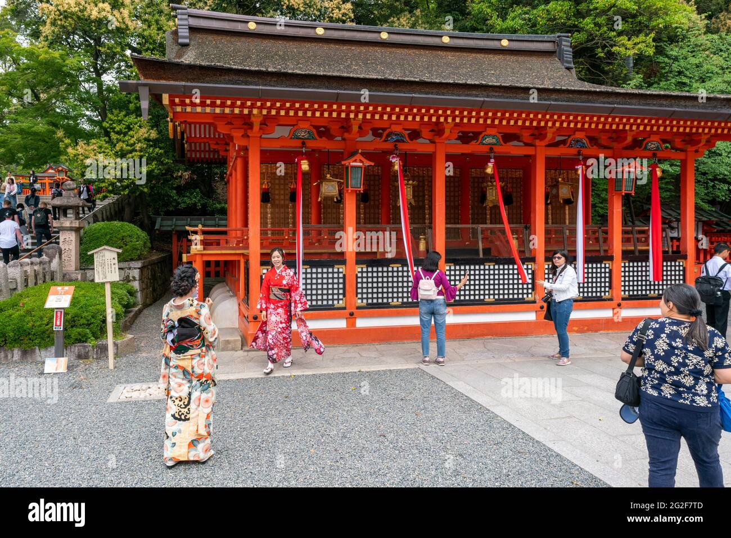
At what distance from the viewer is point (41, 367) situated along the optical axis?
7.75 m

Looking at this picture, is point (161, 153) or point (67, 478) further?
point (161, 153)

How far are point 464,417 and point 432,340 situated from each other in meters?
3.99

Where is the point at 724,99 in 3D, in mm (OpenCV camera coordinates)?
(7317, -3461, 9703)

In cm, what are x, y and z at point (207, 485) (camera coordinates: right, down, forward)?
(-133, 182, 400)

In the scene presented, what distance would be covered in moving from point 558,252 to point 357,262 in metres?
3.63

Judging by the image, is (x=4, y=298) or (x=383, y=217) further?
(x=383, y=217)

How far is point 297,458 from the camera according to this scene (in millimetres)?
4484

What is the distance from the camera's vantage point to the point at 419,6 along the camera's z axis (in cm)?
2431

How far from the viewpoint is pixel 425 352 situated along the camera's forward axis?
7855 millimetres

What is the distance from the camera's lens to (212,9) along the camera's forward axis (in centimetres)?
1997

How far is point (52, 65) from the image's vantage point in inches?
666

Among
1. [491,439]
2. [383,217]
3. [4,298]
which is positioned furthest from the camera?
[383,217]

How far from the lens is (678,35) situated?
18.1 meters

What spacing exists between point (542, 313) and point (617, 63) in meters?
13.8

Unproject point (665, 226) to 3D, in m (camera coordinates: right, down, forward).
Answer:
(7.27, -1.02, 11.54)

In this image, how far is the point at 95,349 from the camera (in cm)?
828

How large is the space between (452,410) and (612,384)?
2.68m

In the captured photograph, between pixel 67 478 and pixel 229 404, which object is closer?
pixel 67 478

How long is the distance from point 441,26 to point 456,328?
60.8ft

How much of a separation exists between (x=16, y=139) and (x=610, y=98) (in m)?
19.6

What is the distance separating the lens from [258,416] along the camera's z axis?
5.58 meters

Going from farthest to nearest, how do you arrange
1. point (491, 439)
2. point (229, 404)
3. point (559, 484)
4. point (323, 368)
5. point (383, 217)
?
point (383, 217) → point (323, 368) → point (229, 404) → point (491, 439) → point (559, 484)
